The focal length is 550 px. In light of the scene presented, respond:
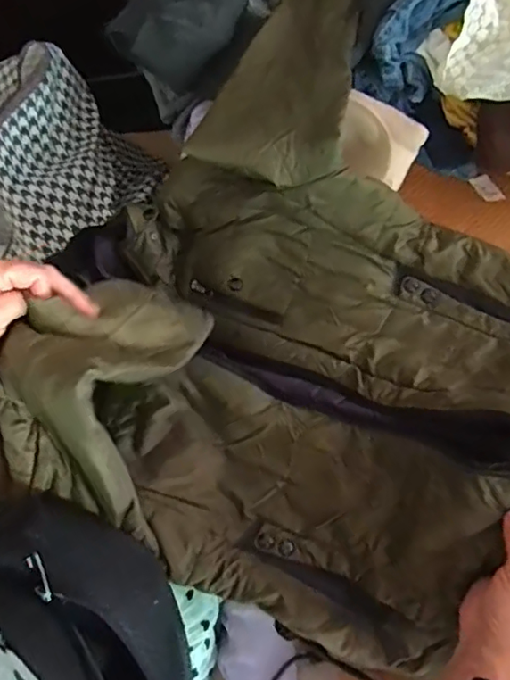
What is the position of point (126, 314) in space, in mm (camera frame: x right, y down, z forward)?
(-115, -23, 501)

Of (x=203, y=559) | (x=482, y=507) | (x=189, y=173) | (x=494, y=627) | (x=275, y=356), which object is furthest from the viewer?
(x=189, y=173)

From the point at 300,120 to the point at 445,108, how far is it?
19.1 cm

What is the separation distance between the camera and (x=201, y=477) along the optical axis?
0.557m

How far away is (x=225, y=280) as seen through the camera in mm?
661

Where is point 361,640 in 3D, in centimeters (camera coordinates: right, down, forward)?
(9.6, 26.8, 48.8)

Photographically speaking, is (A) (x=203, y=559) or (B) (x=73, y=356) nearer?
(B) (x=73, y=356)

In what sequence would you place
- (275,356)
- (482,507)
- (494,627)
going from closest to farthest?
(494,627)
(482,507)
(275,356)

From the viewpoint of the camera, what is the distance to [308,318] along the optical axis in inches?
24.11

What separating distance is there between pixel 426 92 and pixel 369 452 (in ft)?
1.408

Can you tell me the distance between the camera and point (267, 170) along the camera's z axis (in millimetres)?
602

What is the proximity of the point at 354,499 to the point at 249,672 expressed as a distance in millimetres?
200

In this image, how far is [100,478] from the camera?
17.22 inches

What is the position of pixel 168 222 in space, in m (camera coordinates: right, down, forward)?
(-0.110, -0.150, 0.710)

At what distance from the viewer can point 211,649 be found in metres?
0.546

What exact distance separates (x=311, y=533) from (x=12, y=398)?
0.994 ft

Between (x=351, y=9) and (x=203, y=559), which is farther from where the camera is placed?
(x=351, y=9)

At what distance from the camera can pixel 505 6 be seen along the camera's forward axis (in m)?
0.604

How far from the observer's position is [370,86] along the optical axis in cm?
68.6

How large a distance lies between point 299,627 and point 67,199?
2.206 feet

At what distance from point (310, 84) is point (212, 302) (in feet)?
0.898

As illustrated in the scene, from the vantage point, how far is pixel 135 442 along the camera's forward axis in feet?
1.869

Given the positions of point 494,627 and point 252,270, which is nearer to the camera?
point 494,627
